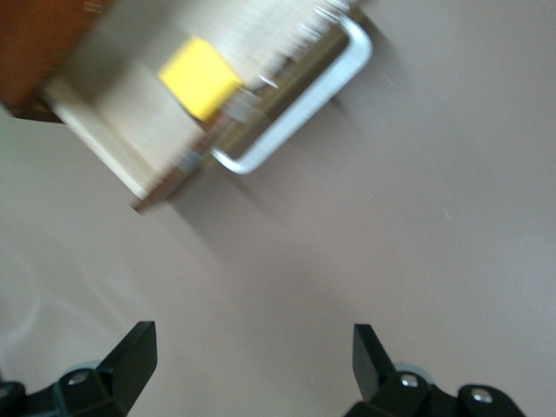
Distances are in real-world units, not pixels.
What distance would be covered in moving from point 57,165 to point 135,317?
260 millimetres

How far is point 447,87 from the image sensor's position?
40.7 cm

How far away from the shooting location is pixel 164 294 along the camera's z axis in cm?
51.3

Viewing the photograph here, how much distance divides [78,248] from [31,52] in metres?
0.342

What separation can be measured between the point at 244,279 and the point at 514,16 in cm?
46.9

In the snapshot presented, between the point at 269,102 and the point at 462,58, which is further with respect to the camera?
the point at 462,58

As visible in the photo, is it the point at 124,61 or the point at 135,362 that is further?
the point at 124,61

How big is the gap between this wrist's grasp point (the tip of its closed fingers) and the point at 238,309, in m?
0.352

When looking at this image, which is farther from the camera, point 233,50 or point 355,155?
point 355,155

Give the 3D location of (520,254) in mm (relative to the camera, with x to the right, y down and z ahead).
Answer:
(310, 57, 428)

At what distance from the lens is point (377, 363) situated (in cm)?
11.5

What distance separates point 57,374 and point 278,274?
431 millimetres

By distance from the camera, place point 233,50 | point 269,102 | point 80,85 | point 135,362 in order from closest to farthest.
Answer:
1. point 135,362
2. point 269,102
3. point 233,50
4. point 80,85

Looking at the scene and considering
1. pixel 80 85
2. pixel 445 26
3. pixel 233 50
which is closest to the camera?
pixel 233 50

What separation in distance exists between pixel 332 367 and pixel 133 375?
0.426m

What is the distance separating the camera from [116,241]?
508 millimetres

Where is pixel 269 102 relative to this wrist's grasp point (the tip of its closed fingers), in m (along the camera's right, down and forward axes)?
(0.002, -0.152, 0.126)

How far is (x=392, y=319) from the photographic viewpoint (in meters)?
0.469

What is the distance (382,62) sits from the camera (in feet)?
1.354

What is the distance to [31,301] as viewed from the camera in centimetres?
55.0

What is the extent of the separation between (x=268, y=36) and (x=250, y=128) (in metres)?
0.088

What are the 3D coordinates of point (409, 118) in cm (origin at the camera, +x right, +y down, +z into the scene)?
(16.2, -11.5, 42.0)

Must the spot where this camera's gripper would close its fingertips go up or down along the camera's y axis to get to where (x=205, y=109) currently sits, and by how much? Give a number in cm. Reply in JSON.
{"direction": "up", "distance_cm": 14.6}

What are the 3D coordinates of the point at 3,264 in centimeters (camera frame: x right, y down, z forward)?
(-45.1, 8.9, 54.4)

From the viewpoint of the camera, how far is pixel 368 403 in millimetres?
90

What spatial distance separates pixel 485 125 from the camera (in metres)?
0.408

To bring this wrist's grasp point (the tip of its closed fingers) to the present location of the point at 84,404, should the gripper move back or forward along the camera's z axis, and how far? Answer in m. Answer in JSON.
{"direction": "back", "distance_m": 0.070}
